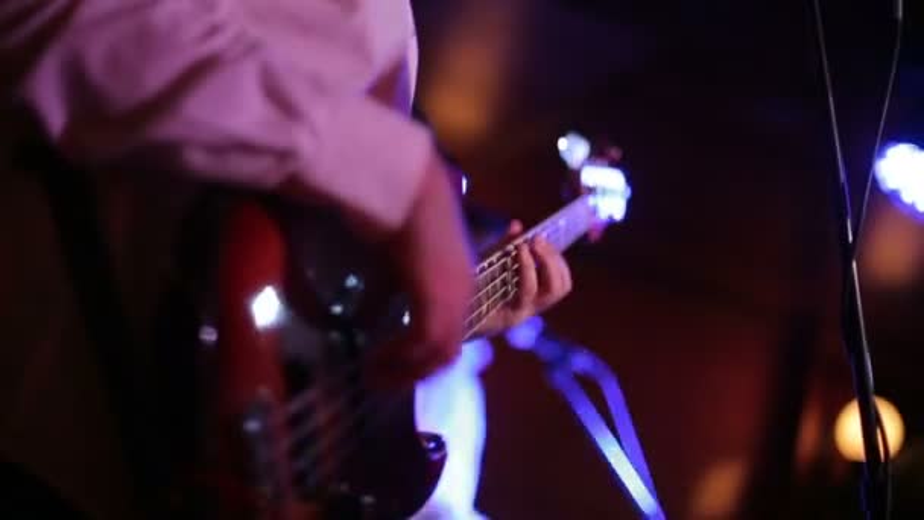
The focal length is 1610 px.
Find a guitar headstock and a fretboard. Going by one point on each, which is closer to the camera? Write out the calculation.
Guitar headstock: pixel (598, 178), depth ~ 310.1 cm
Fretboard: pixel (508, 265), depth ~ 251.1 cm
Comparison: 251.1 < 310.1
Answer: fretboard
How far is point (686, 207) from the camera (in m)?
3.475
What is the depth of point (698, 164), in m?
3.452
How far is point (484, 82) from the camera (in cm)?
334.2
